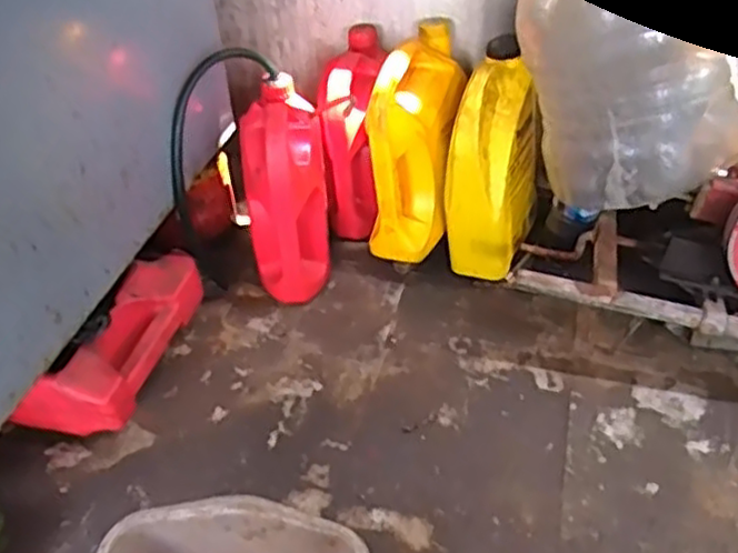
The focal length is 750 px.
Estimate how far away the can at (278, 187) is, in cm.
111.5
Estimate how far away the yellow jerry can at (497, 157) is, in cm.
111.3
